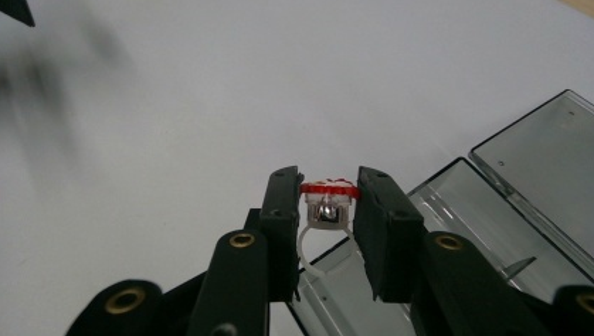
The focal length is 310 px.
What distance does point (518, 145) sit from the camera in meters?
0.208

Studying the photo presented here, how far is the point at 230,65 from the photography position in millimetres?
281

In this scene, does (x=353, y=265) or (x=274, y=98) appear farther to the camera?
(x=274, y=98)

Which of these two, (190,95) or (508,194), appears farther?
(190,95)

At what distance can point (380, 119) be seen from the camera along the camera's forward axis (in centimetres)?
23.3

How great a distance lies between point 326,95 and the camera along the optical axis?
25.0 cm

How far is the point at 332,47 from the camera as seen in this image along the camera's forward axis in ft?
0.892

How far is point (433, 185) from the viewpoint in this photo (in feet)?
0.673

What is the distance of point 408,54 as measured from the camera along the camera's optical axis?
25.6 centimetres

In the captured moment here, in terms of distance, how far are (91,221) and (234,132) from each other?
12.8cm

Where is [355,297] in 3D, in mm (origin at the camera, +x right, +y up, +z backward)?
(35, -77, -183)

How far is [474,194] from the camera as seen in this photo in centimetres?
19.8

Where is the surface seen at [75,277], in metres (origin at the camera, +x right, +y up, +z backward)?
(-0.156, -0.077, -0.215)

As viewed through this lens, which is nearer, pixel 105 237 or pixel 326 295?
pixel 326 295

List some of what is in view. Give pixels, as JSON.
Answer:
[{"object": "smoky clear box", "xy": [484, 233]}, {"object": "small ring", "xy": [325, 207]}]

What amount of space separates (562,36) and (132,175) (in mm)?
355

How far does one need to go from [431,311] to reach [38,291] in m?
0.265

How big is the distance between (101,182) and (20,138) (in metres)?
0.109
